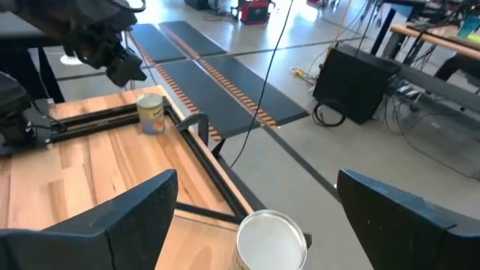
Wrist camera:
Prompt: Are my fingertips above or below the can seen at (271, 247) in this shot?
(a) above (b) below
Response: a

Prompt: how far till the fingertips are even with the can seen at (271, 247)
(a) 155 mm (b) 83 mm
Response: b

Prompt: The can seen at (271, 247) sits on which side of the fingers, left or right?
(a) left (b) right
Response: b

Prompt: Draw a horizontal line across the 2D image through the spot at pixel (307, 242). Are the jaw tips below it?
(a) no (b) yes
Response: a

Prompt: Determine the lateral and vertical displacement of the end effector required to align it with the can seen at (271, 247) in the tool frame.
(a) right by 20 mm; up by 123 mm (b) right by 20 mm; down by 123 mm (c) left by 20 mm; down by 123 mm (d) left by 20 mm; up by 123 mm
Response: b

